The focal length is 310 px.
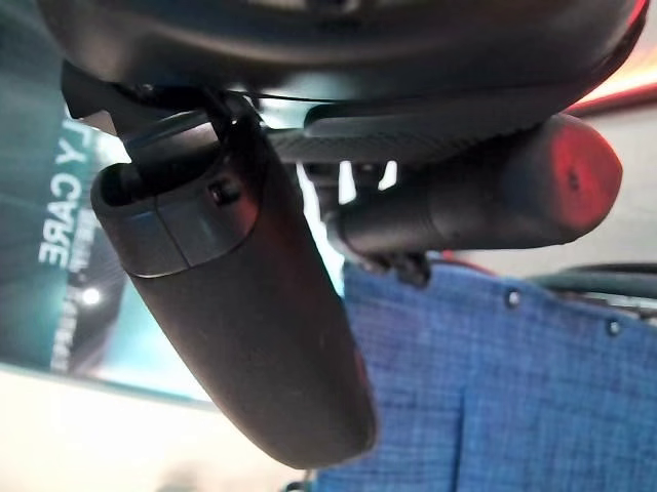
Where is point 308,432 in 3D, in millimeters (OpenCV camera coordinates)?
(-5, 43, 76)

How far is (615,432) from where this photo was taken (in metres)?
0.256

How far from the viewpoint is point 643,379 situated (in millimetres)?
268

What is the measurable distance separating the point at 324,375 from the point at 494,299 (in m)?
0.223

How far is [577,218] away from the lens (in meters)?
0.075

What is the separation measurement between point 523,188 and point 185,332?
8.3 centimetres

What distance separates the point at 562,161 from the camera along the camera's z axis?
7.5 centimetres

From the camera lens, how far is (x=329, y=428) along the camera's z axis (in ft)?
0.252

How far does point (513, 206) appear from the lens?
76 mm

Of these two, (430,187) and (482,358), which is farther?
(482,358)

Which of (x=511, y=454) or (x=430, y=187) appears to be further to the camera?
(x=511, y=454)

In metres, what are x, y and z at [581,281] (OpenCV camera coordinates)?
(0.258, 0.026, 0.314)

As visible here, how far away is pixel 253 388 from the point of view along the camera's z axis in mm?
68

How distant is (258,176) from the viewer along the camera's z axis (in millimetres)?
57

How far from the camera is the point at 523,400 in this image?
238 mm

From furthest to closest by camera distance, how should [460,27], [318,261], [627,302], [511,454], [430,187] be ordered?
[627,302] > [511,454] > [430,187] > [318,261] > [460,27]

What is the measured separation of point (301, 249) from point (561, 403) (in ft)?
0.958

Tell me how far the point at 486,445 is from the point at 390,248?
0.628 feet

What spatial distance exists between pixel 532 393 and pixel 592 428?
0.069m

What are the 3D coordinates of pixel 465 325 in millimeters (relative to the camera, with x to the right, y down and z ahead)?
(107, 54, 239)

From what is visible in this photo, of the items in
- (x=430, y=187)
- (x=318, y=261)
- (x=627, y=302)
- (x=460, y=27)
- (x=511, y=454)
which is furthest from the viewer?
(x=627, y=302)

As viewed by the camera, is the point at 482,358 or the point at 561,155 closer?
the point at 561,155
